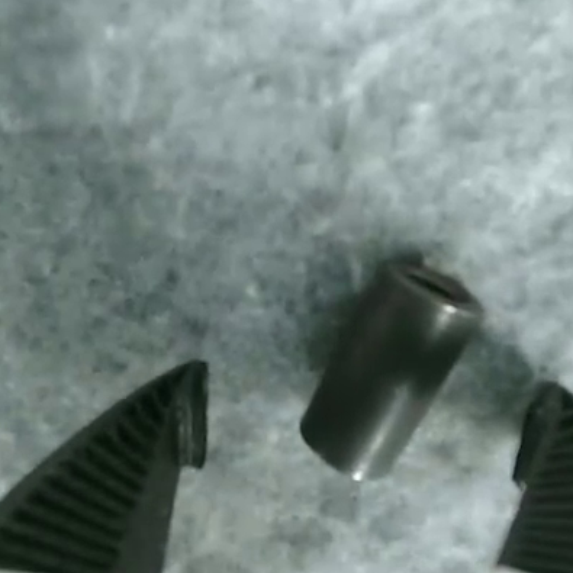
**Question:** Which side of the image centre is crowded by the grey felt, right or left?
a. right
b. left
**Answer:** b. left

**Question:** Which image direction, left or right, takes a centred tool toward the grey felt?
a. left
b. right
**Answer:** a. left

